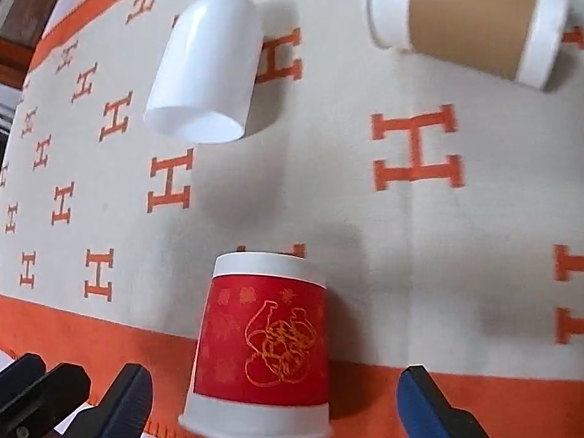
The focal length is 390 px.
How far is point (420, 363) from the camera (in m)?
0.17
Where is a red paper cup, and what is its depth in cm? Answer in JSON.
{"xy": [258, 383], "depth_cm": 15.1}
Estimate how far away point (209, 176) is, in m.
0.26
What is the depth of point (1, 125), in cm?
120.5
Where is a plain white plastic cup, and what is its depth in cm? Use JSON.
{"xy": [202, 88], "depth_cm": 19.8}
